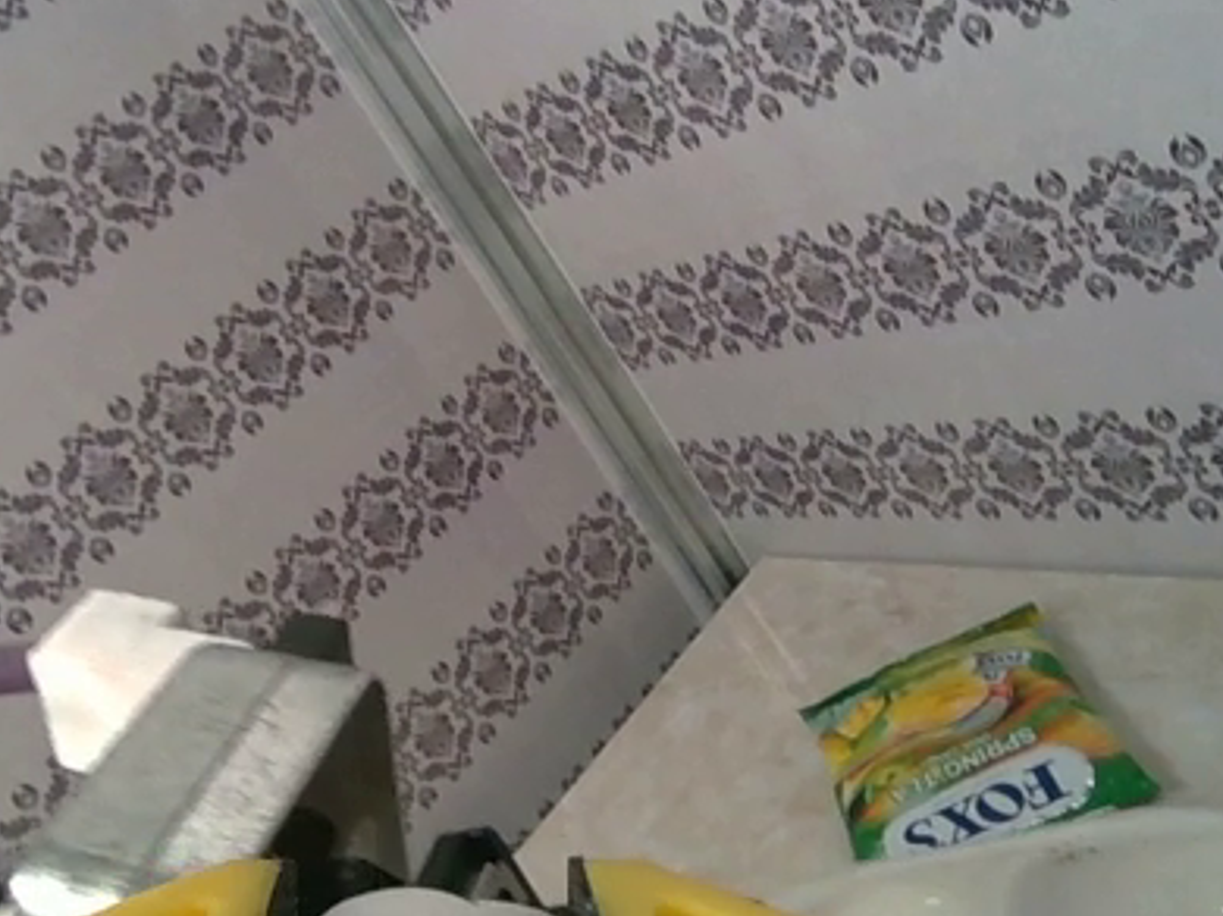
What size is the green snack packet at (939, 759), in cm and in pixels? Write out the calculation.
Real size ≈ 12.6 cm
Edges: (837, 799), (1086, 704)
Size in the image = √((1086 - 837)² + (799 - 704)²) = 267 px
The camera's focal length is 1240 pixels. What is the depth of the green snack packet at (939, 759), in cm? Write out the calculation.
Depth = focal length × real size / size in the image = 1240 × 12.6 / 267 = 58.5 cm
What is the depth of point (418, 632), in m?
0.82
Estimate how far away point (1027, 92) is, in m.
0.53
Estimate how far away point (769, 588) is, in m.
0.86
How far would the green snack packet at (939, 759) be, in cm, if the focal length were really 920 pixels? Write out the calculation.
Depth = focal length × real size / size in the image = 920 × 12.6 / 267 = 43.4 cm
